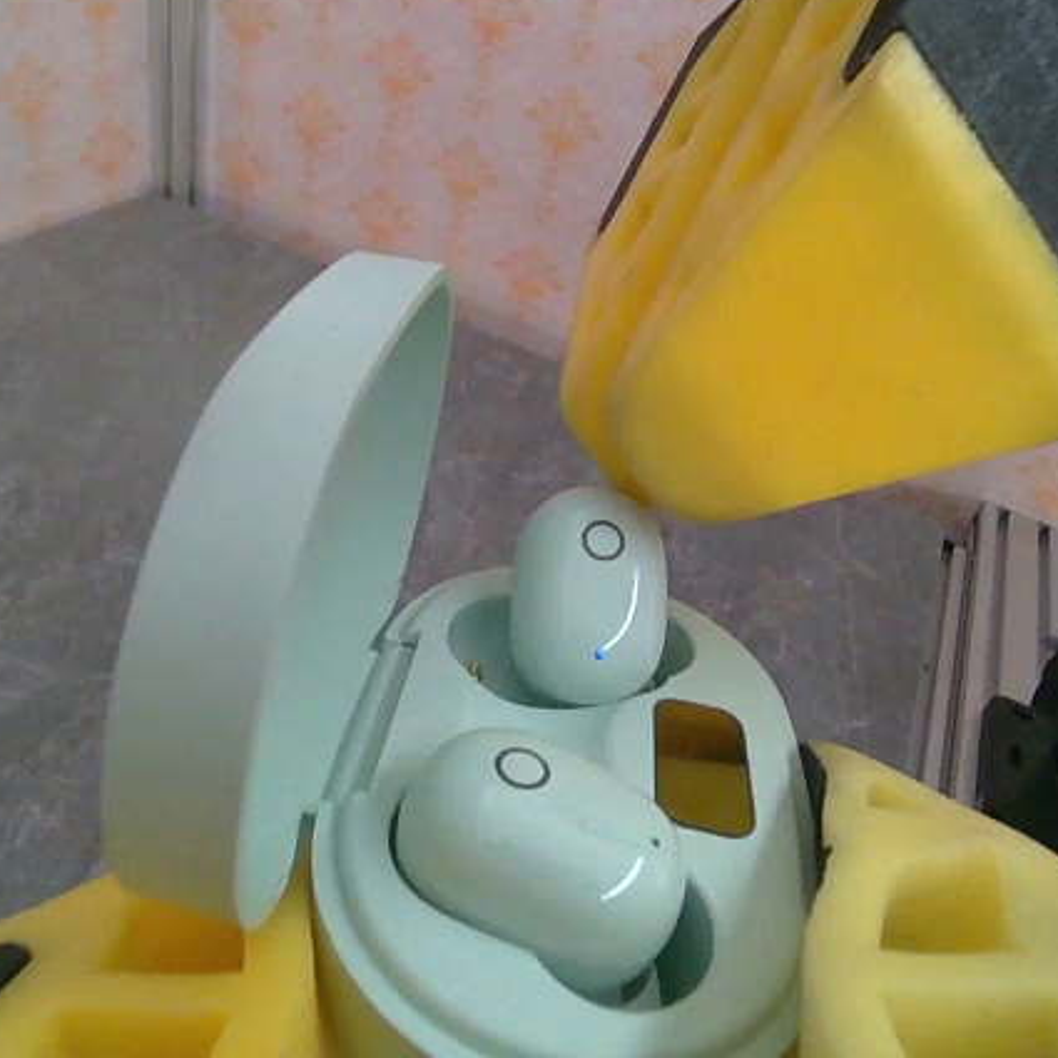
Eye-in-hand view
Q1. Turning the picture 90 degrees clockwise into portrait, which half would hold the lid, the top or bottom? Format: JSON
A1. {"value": "top"}

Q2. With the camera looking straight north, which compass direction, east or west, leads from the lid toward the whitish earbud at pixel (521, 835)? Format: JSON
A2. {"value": "east"}

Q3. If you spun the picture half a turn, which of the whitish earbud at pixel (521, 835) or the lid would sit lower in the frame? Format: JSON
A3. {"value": "the lid"}

